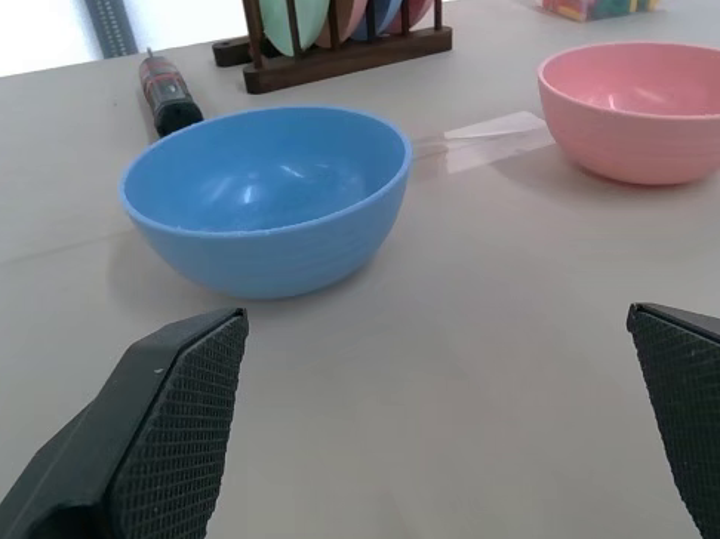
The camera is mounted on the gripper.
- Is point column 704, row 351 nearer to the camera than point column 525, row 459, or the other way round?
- point column 704, row 351
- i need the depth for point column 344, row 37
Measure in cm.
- approximately 53.8 cm
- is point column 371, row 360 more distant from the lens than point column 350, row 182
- no
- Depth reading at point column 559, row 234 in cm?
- approximately 29.9 cm
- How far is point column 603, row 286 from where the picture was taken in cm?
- approximately 26.1 cm
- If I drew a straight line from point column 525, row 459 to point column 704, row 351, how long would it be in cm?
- approximately 12.3 cm
